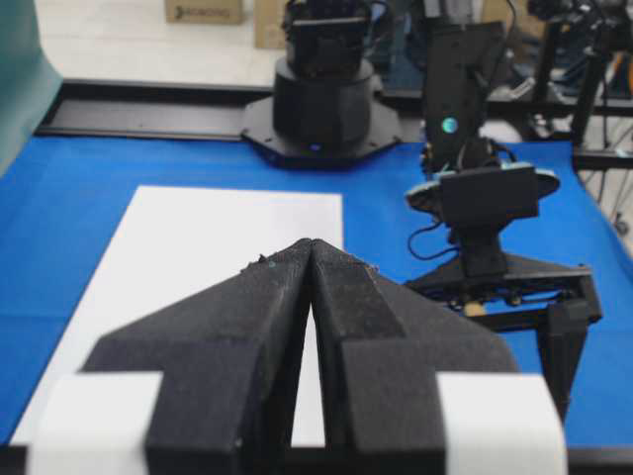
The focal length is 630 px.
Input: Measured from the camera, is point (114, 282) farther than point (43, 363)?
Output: yes
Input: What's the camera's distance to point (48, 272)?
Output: 571mm
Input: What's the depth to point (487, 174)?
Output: 389mm
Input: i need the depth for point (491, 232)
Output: 408mm
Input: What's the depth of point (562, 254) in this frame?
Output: 627mm
